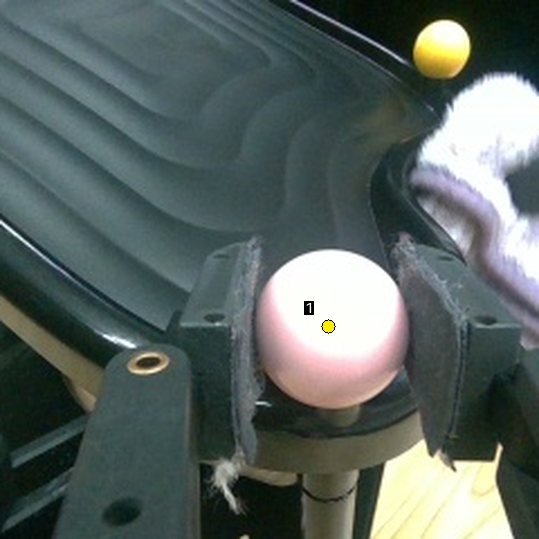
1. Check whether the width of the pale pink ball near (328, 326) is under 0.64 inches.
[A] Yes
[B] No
[B]
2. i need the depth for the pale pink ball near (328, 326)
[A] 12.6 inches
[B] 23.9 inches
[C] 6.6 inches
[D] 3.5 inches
[D]
